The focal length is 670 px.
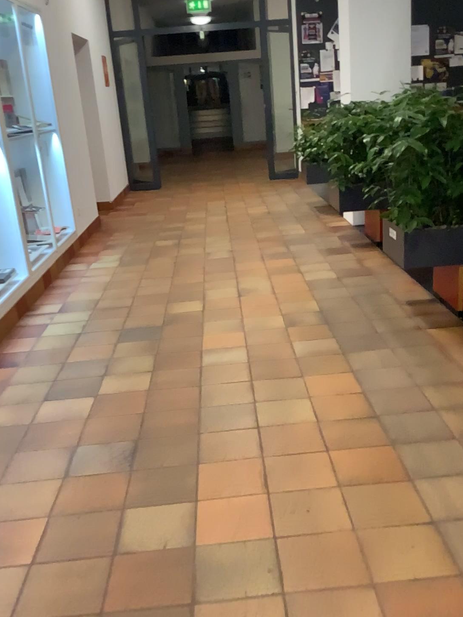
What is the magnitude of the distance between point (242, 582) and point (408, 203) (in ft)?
7.83

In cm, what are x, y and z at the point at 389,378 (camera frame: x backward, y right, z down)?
(-317, 75, 33)

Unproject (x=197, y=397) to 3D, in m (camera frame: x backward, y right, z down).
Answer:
(-3.13, -0.16, 0.41)

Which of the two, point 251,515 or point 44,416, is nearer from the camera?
point 251,515

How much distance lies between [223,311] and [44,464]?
1879 mm

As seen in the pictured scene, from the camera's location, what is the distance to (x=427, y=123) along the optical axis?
3.61 metres

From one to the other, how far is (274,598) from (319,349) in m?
1.86

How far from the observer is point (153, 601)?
1884mm

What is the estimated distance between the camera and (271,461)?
2541mm

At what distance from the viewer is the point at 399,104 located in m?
3.82

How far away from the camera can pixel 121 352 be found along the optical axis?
12.4 ft

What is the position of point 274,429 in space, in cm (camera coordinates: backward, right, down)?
(-278, 18, 50)

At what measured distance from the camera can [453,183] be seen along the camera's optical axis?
3.61 metres

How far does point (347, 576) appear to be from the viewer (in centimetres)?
190

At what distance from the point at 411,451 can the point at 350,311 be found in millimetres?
1697

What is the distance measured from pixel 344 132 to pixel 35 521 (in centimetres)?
285

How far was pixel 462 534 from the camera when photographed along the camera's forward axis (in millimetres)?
2020

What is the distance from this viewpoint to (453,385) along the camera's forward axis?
3.04 meters

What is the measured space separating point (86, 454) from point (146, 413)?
0.39 m
